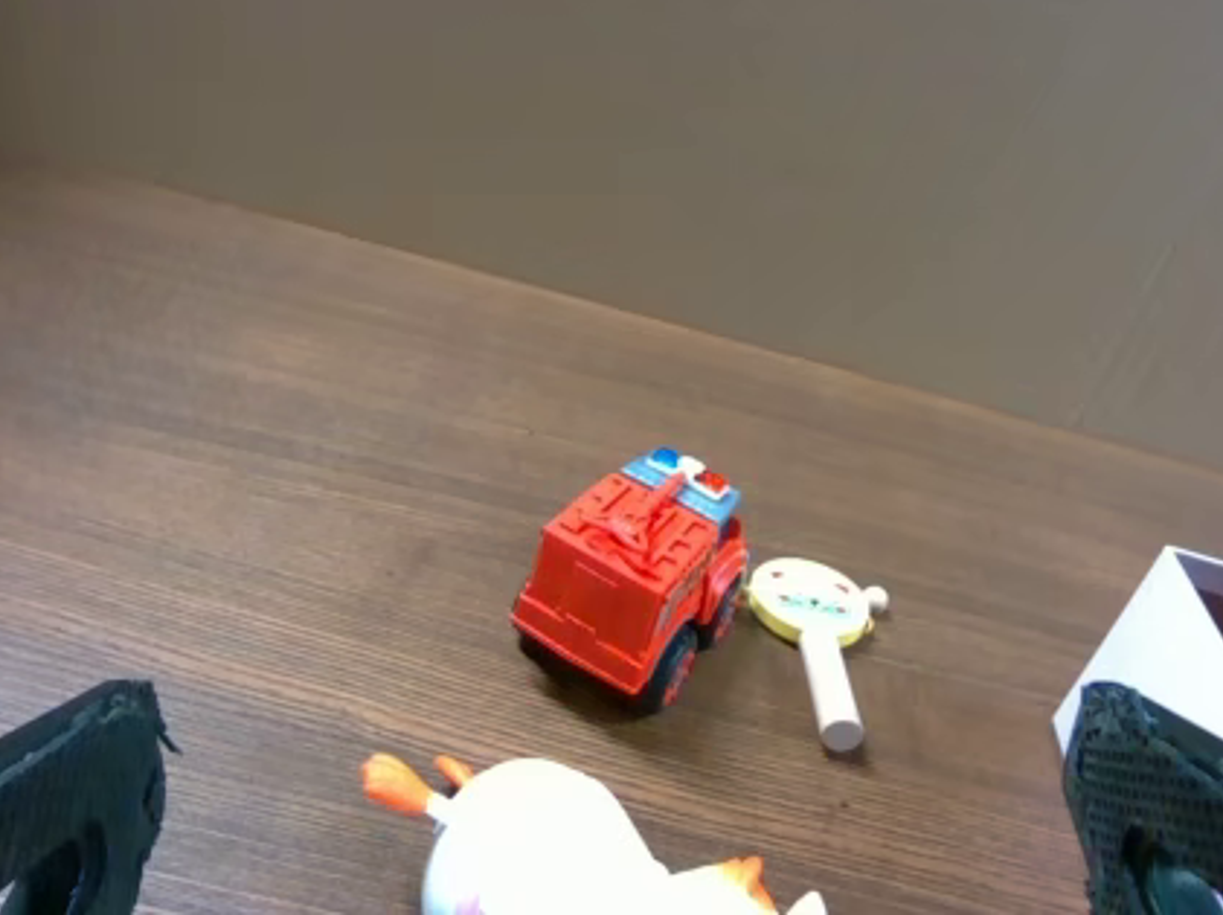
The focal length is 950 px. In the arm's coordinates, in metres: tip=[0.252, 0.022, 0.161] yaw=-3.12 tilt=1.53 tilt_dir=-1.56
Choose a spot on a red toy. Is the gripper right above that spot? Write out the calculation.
Red toy: pixel (640, 562)
Where the gripper would land: below the picture
Offset right in the picture ≈ 0.033 m
Offset up in the picture ≈ 0.169 m
Picture right, in the arm's axes = (cos(yaw), sin(yaw)) = (cos(-3.12), sin(-3.12)) = (-1.000, -0.022)
Picture up, in the arm's axes = (-sin(yaw), cos(yaw)) = (0.022, -1.000)
Move = offset right · picture right + offset up · picture up = 0.033 · (-1.000, -0.022) + 0.169 · (0.022, -1.000) = (-0.029, -0.170) m
New position = tip + move = (0.252, 0.022) + (-0.029, -0.170) = (0.223, -0.148) m
Length of the move = √((-0.029)² + (-0.170)²) = 0.172 m
Lined up (within 0.02 m)? 0.172 ≥ 0.02, so no
